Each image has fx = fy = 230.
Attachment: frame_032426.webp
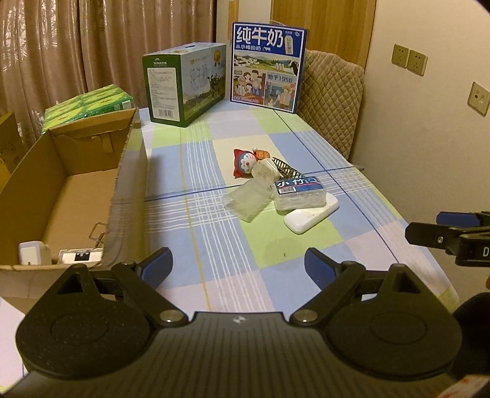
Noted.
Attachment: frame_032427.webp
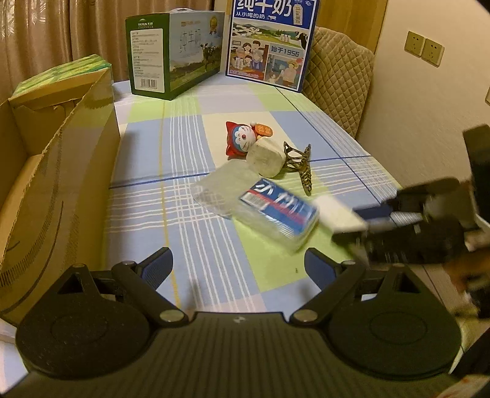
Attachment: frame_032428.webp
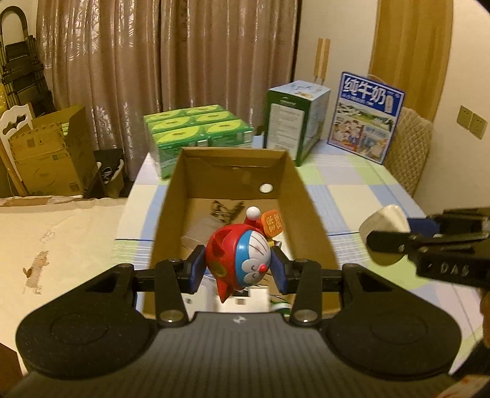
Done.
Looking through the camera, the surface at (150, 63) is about 1225 millimeters away.
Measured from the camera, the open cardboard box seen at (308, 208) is 333 millimeters away.
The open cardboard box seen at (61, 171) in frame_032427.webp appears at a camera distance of 134 millimeters.
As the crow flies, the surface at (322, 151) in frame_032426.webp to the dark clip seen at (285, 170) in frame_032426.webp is 177 millimeters.
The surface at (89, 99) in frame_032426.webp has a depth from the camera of 527 millimeters.
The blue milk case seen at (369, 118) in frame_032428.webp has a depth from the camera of 649 millimeters.
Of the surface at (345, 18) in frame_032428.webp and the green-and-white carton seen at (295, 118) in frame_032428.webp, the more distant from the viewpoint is the surface at (345, 18) in frame_032428.webp.
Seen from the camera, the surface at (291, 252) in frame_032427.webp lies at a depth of 234 millimeters.
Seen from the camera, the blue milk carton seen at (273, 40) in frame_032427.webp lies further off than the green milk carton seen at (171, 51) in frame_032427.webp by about 107 millimeters.
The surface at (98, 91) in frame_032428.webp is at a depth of 1261 millimeters.
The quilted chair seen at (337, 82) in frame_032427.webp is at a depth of 695 millimeters.
